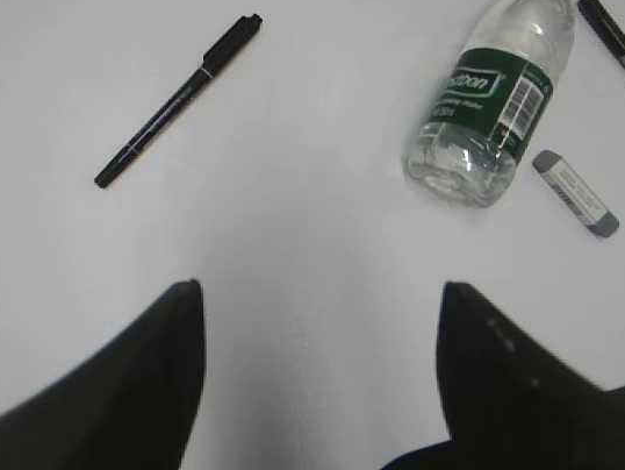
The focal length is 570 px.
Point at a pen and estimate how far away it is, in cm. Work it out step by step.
Location: (179, 99)
Endpoints: (95, 183), (258, 16)
Size in pixels = sqrt((258 - 95)^2 + (183 - 16)^2) = 233 px
Physical size: about 13.9 cm
Distance = focal length * physical size / size in pixels = 570 * 13.9 / 233 = 34.0 cm
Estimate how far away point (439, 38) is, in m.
0.380
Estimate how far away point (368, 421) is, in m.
0.334
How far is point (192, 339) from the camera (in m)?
0.108
